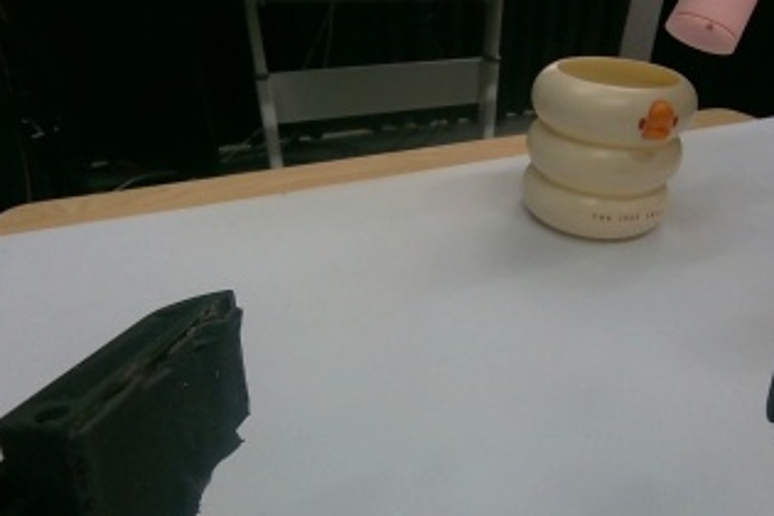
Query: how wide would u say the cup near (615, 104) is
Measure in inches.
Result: Roughly 3.7 inches.
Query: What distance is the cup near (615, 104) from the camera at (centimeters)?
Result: Roughly 30.2 centimeters.
